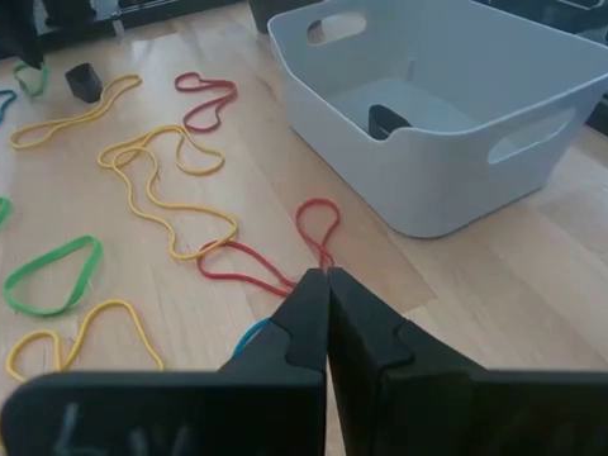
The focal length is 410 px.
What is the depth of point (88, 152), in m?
0.353
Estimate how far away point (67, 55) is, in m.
0.520
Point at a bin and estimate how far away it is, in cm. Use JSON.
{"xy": [452, 103], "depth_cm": 33.9}
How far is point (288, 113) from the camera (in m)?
0.339
